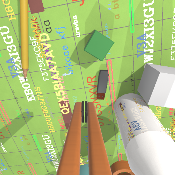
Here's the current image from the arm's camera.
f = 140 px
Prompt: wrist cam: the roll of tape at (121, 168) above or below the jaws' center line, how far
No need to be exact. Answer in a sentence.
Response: The roll of tape is 195 mm down.

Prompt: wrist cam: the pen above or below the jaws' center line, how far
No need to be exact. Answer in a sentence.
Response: The pen is 45 mm up.

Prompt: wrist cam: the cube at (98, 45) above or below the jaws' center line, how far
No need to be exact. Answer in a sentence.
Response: The cube at (98, 45) is 35 mm up.

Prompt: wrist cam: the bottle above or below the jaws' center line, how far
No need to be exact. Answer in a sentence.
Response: The bottle is 43 mm down.

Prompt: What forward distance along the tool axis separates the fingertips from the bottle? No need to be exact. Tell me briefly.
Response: 9 mm.

